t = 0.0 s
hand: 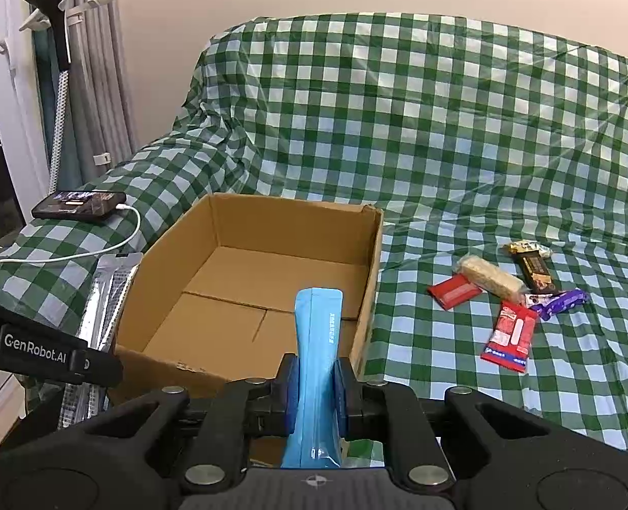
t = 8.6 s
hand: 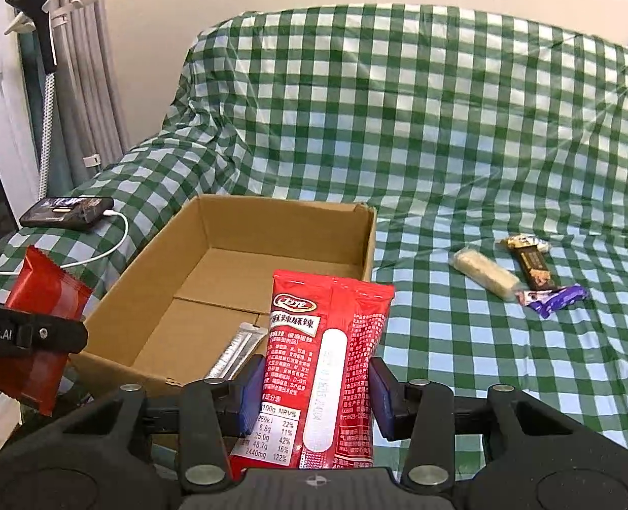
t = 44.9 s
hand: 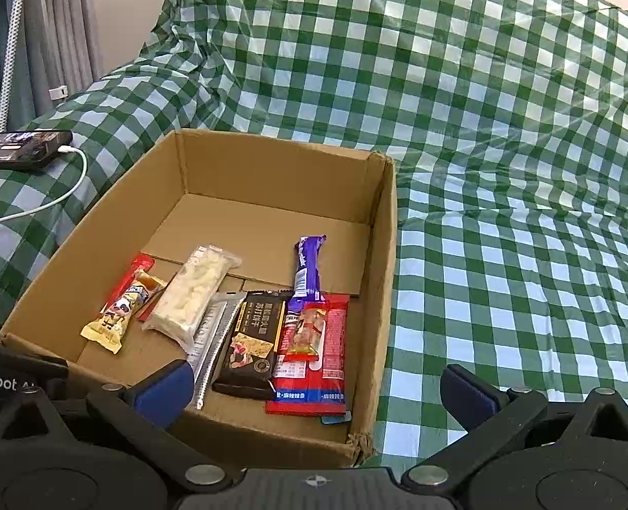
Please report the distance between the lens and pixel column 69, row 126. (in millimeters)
The depth is 395 millimetres.
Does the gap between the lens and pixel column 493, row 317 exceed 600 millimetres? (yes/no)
no
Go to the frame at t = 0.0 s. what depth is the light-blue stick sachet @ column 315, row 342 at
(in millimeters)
141 millimetres, roughly.
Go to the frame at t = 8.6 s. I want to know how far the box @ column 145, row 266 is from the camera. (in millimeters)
Somewhere near 448 millimetres.
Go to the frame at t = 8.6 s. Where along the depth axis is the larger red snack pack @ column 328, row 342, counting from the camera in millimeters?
142 millimetres or so.
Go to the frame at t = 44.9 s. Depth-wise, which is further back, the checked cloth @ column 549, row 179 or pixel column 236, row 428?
The checked cloth @ column 549, row 179.
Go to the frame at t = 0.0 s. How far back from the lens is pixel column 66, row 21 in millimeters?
The camera is 624 millimetres from pixel column 66, row 21.
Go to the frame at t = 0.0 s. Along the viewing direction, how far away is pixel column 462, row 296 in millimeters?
Somewhere near 546 millimetres.
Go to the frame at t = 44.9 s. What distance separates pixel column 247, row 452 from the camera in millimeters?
About 201 millimetres.
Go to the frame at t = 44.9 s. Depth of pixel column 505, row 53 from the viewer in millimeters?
553 millimetres from the camera.
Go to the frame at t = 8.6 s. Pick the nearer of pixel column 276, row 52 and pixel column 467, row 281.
Pixel column 467, row 281 is closest.
